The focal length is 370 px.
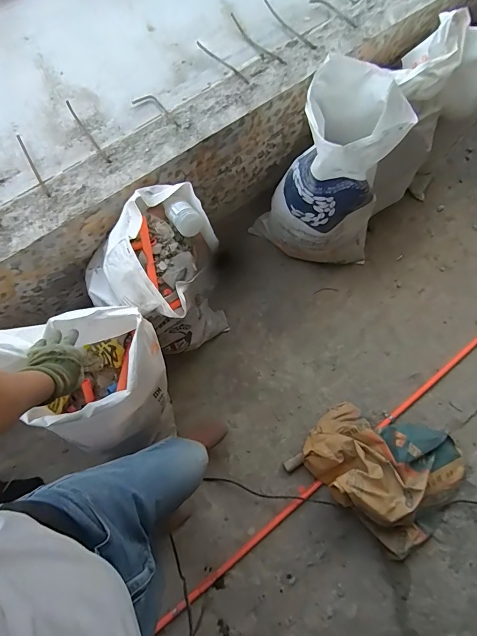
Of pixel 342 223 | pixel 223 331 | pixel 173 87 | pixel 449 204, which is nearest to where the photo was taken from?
pixel 173 87

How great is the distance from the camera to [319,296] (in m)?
1.424

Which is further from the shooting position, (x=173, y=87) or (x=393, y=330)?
(x=393, y=330)

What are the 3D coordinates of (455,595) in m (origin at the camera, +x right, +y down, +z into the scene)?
(0.686, 0.874, 1.159)

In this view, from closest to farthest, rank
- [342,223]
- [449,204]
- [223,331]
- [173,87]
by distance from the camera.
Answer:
[173,87]
[342,223]
[223,331]
[449,204]

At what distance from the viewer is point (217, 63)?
3.365 ft

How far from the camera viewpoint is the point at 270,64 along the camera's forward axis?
1024 millimetres

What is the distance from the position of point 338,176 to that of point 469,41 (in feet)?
1.861

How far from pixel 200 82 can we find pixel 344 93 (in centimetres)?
39.0

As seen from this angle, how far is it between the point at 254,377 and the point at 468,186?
1231 millimetres

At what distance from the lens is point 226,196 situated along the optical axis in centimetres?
128.4

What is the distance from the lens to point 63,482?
550mm

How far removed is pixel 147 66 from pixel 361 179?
26.11 inches

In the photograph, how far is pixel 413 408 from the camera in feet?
4.351

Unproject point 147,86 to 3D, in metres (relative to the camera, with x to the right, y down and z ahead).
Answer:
(-0.246, -0.629, 0.996)

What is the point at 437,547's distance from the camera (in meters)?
1.208

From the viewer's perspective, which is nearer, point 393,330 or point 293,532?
point 293,532

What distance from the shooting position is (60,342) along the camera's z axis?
2.098 feet

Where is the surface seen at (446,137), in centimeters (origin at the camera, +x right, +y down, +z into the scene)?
(72.6, -63.3, 128.6)

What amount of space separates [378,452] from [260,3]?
1.421 meters

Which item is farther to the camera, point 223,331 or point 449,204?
point 449,204

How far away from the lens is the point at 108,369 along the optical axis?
867 millimetres

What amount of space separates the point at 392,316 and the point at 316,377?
15.49 inches
